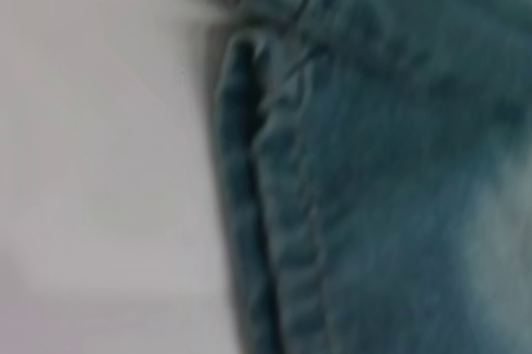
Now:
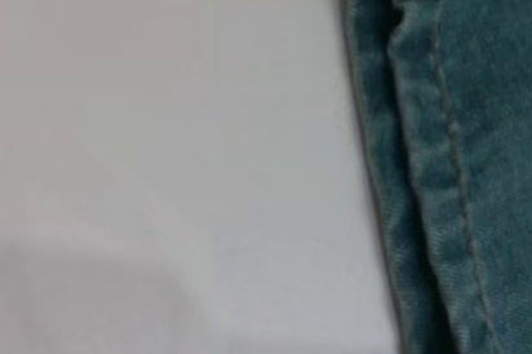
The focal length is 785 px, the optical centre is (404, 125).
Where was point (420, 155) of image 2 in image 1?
[279, 240]
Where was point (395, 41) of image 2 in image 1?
[258, 142]
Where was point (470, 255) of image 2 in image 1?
[323, 327]
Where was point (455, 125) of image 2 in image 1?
[314, 210]
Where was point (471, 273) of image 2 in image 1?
[322, 343]
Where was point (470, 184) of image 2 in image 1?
[327, 262]
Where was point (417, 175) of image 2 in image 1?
[275, 257]
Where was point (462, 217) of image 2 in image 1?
[318, 292]
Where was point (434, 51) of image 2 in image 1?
[296, 147]
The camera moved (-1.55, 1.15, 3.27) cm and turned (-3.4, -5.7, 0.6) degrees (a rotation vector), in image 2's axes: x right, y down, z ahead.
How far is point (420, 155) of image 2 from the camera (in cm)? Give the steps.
Same point in image 1: (279, 240)
Lens distortion: small
With the camera's turn undone = (279, 240) rotated by (3.4, 5.7, -0.6) degrees = (360, 193)
Parallax in x = 360 - 420 = -60 px
Pixels from centre = 360 - 404 = -44 px
Depth = (focal length * move right - pixels from centre * move ahead) / parallax = (785 * (-1.55) - (-44) * 3.27) / (-60) = (-1216.75 - (-143.88)) / (-60) = -1072.87 / (-60) = 17.9 cm
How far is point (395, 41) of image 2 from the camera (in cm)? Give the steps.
Same point in image 1: (258, 142)
Lens distortion: small
With the camera's turn undone = (258, 142) rotated by (3.4, 5.7, -0.6) degrees = (338, 97)
Parallax in x = 338 - 395 = -57 px
Pixels from centre = 338 - 404 = -66 px
Depth = (focal length * move right - pixels from centre * move ahead) / parallax = (785 * (-1.55) - (-66) * 3.27) / (-57) = (-1216.75 - (-215.82)) / (-57) = -1000.93 / (-57) = 17.6 cm
